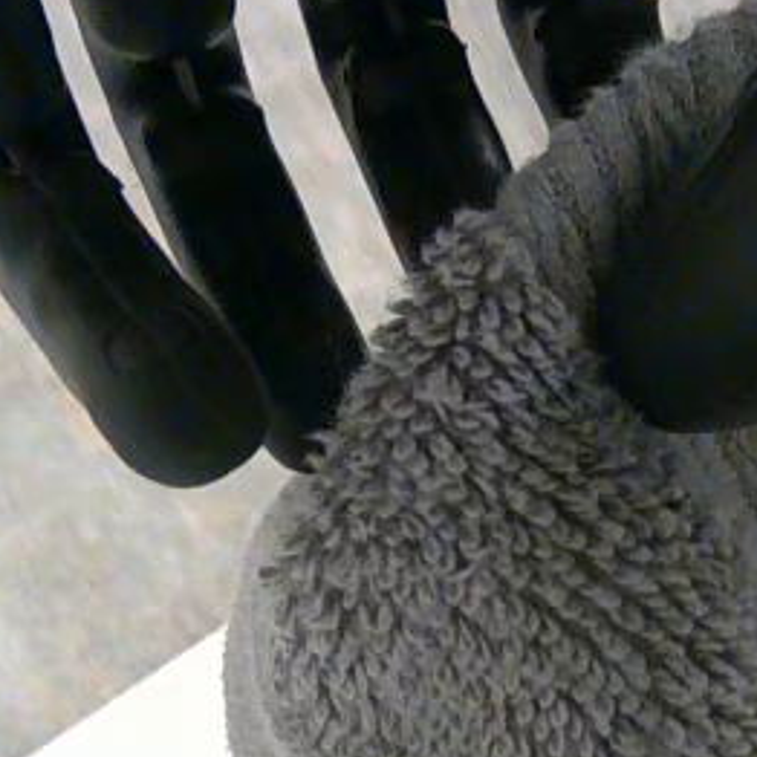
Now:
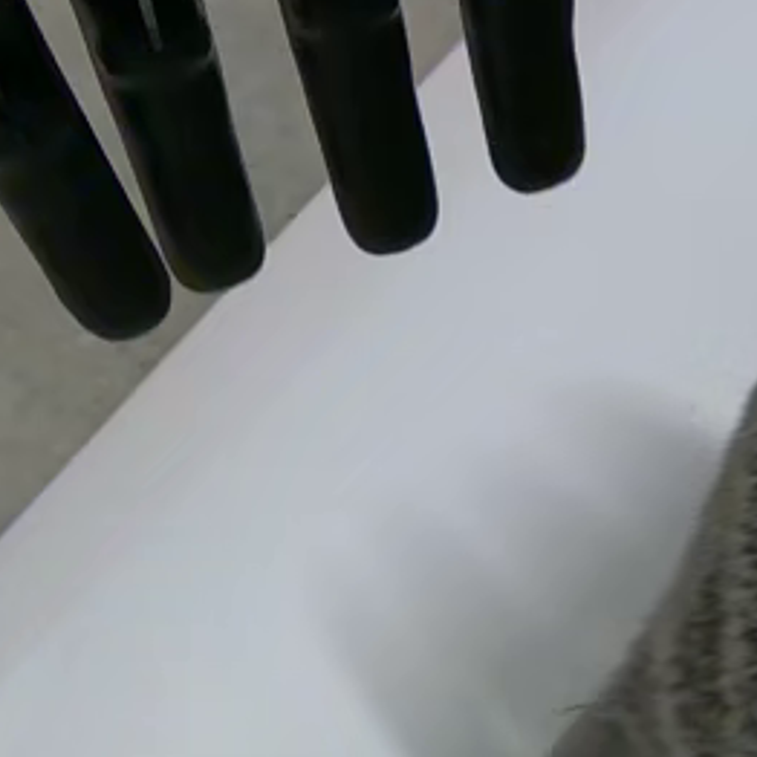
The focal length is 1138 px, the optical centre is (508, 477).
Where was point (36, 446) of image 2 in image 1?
[85, 686]
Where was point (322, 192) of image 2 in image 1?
hidden
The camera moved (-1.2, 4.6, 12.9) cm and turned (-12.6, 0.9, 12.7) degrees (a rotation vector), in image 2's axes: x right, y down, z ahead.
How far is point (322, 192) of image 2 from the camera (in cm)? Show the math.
Same point in image 1: hidden, so can't triangulate
Depth by eye: about 58.2 cm
